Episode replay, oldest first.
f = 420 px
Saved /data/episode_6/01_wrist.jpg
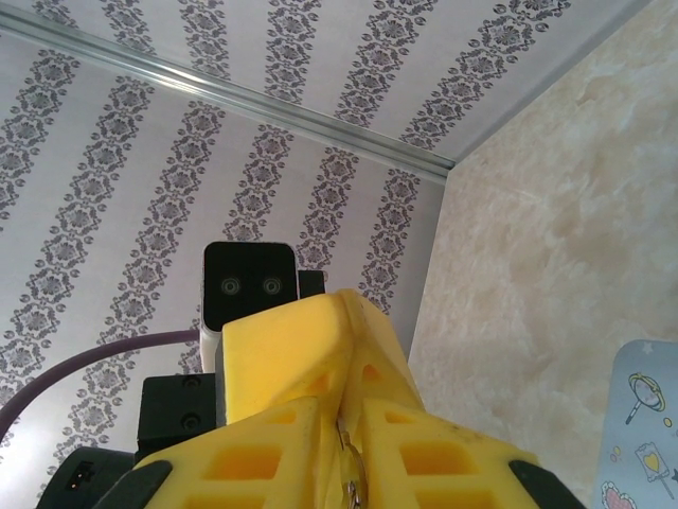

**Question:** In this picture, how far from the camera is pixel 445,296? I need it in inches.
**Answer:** About 25.3 inches.

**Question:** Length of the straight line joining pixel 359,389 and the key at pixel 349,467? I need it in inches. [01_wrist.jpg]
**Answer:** About 0.8 inches.

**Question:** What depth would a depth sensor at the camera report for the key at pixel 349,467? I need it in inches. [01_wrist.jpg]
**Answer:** About 3.8 inches.

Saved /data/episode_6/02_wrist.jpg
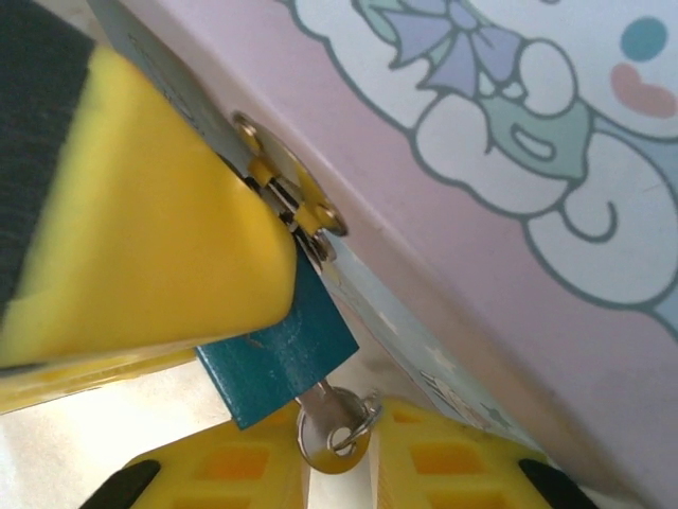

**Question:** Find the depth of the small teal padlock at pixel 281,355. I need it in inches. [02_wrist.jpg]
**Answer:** About 2.6 inches.

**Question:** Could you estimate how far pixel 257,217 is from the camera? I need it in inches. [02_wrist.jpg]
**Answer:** About 2.4 inches.

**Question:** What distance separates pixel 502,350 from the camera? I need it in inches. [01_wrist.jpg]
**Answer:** About 17.8 inches.

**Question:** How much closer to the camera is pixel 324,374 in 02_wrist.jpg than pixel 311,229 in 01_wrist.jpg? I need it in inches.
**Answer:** 28.2 inches.

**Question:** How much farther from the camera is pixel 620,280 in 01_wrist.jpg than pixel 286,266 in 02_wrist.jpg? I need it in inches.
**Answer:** 10.2 inches.

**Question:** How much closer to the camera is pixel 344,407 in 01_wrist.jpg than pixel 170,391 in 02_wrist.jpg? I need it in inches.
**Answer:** 1.4 inches.

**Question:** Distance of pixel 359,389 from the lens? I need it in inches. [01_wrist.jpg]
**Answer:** About 3.7 inches.

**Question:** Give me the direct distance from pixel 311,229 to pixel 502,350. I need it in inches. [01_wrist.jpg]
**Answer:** About 17.0 inches.

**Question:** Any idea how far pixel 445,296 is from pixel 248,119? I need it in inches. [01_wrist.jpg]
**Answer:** About 19.4 inches.

